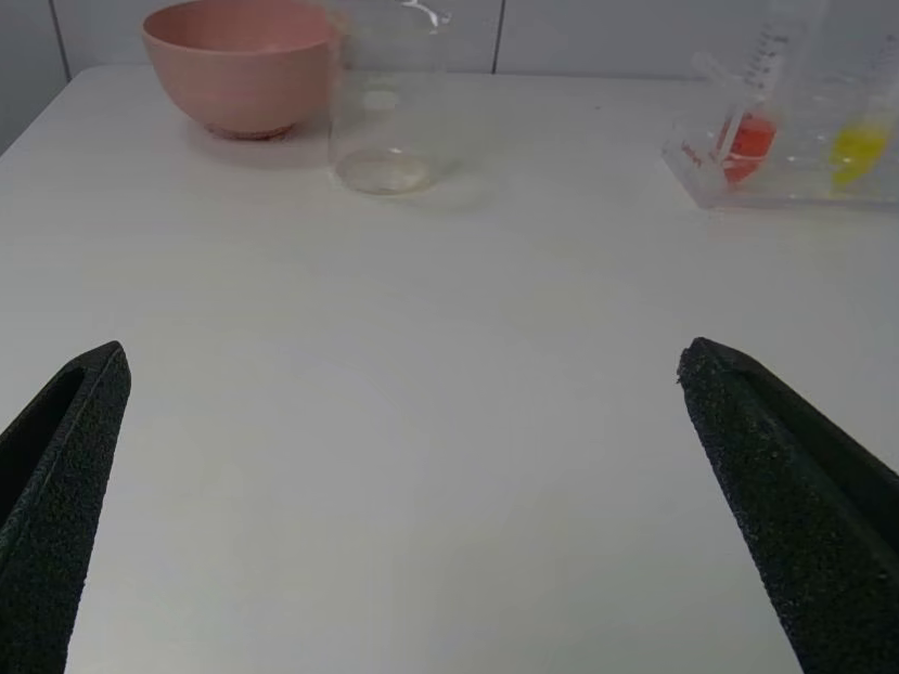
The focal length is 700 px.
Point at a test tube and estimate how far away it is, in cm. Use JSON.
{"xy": [887, 106], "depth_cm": 43.6}
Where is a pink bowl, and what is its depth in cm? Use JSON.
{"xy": [208, 61], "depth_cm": 45.5}
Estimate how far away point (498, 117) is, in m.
0.553
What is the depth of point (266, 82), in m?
0.471
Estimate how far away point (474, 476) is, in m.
0.292
